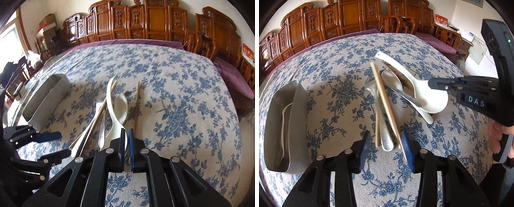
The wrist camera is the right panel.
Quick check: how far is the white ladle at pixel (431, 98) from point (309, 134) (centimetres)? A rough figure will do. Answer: 24
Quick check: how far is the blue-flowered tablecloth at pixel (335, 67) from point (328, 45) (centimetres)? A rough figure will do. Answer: 28
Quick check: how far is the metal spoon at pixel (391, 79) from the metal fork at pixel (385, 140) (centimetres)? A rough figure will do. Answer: 13
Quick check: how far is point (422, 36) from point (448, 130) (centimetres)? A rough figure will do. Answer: 112
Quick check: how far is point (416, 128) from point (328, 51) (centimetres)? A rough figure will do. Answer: 46
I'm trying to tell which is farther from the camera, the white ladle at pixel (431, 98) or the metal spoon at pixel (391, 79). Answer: metal spoon
